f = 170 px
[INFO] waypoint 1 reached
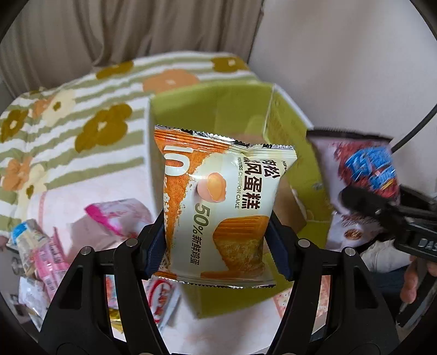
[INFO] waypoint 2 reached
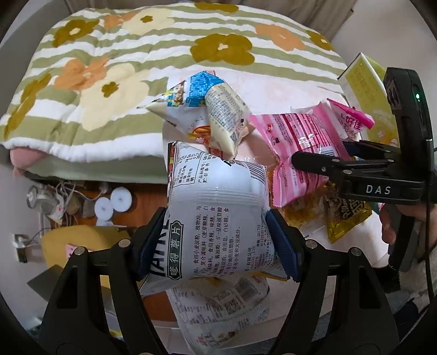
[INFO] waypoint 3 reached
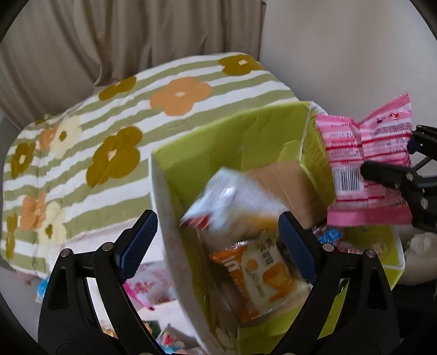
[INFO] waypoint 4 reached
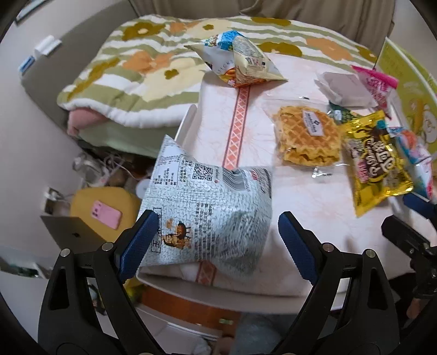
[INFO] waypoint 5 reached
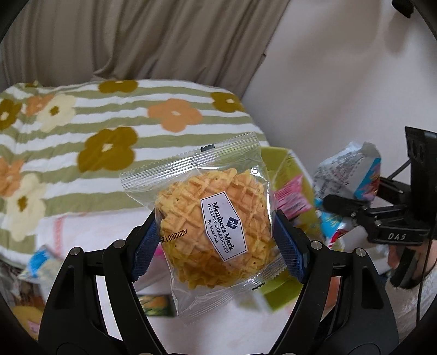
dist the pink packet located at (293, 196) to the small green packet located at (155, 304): 0.361 meters
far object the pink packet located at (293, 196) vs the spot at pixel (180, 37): The spot at pixel (180, 37)
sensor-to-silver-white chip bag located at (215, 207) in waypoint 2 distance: 0.091 meters
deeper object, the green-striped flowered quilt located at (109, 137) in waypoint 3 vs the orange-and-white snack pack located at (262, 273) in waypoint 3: The green-striped flowered quilt
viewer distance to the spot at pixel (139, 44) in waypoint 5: 0.781 meters
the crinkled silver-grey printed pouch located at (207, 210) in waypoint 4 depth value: 0.104 meters
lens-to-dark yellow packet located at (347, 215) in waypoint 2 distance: 0.180 meters
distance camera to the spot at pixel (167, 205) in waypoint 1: 0.089 meters
